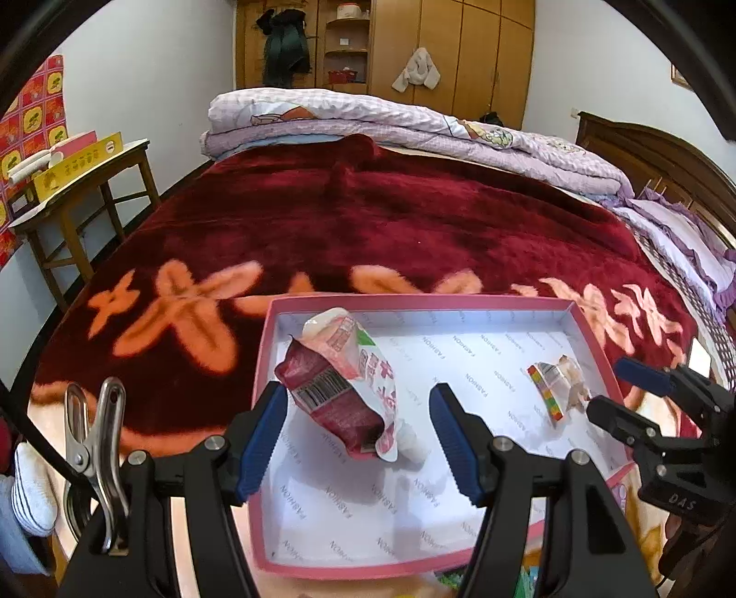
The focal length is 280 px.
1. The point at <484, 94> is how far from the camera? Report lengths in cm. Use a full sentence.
The point at <484, 94> sits 189.4 centimetres from the camera.
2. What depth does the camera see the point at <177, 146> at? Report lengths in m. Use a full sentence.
From the lens, the point at <177, 146> is about 1.532 metres away.
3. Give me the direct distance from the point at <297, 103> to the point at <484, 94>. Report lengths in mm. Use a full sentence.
The distance separating the point at <297, 103> and the point at <484, 94> is roughly 2356 millimetres.
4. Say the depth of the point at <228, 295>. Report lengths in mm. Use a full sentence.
The z-distance from the camera to the point at <228, 295> is 242 millimetres.
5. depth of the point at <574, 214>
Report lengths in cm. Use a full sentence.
In this image, the depth of the point at <574, 214> is roughly 45.1 centimetres.
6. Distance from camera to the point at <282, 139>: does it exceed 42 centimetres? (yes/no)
yes
